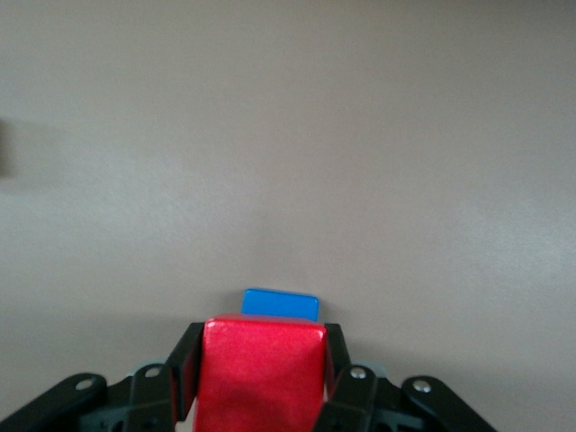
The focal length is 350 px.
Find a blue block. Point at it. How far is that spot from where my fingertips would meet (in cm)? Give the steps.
Where the fingertips would meet: pixel (267, 344), depth ≈ 16.4 cm
Blue block: pixel (261, 301), depth ≈ 22.1 cm
Ahead = object depth - fingertip depth = 22.1 - 16.4 = 5.7 cm
Right of the fingertips ≈ -0.7 cm
Down from the fingertips ≈ -0.6 cm
Total distance = √(ahead² + right² + down²) = √(5.7² + (-0.7)² + (-0.6)²) = 5.8 cm
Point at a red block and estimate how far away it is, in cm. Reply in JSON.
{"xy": [261, 384], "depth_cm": 14.6}
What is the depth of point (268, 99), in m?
0.299
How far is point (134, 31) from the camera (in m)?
0.313
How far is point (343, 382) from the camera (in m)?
0.110
